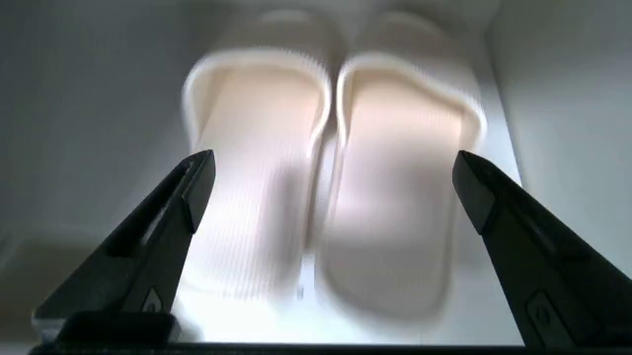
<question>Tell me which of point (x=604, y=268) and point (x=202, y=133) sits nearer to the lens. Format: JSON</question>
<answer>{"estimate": "point (x=604, y=268)"}</answer>
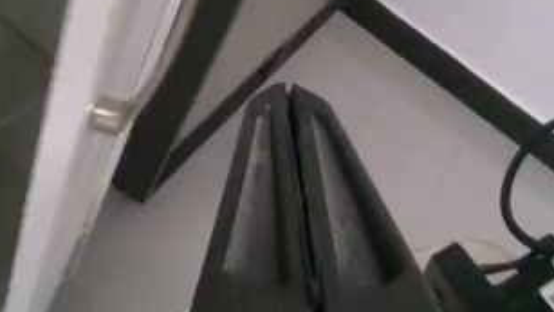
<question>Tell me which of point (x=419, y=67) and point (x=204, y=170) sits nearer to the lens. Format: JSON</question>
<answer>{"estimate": "point (x=204, y=170)"}</answer>
